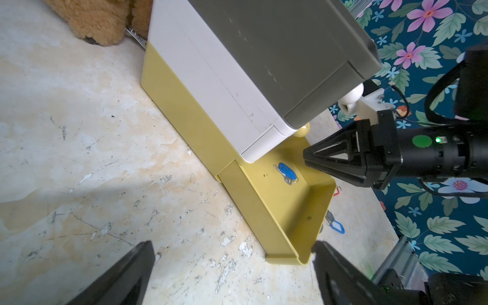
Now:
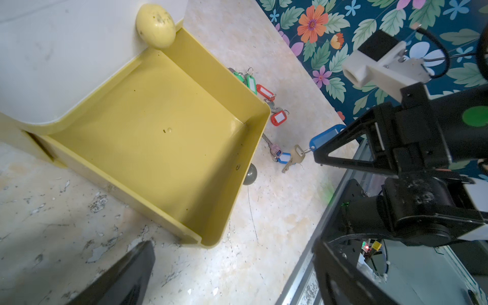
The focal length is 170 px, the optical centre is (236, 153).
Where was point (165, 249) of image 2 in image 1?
[257, 258]
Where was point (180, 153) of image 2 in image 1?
[270, 194]
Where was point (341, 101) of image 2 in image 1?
[385, 193]
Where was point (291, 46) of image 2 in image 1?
hidden
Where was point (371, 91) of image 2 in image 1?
[415, 194]
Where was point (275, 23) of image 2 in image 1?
[332, 113]
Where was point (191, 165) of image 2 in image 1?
[276, 205]
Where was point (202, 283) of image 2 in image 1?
[276, 296]
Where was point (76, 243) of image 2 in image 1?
[217, 230]
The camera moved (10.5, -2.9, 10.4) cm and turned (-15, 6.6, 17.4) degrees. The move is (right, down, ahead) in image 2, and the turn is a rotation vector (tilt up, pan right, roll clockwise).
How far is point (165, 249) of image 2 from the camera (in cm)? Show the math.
In image 1: (257, 258)
Lens distortion: small, but non-square pixels can throw off triangulation
Estimated depth ≈ 17.4 cm
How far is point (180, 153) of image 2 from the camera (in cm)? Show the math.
In image 1: (270, 194)
Lens distortion: small
With the camera's turn undone = (270, 194) rotated by (15, -6.6, -17.4) degrees = (253, 140)
Shift in x = 253 − 180 = 73 px
Pixels from centre = 253 − 236 = 17 px
Depth = (focal length × move right − pixels from centre × move ahead) ÷ shift = (170 × 10.5 − 17 × 10.4) ÷ 73 = (1785 − 176.8) ÷ 73 = 1608.2 ÷ 73 = 22.0 cm
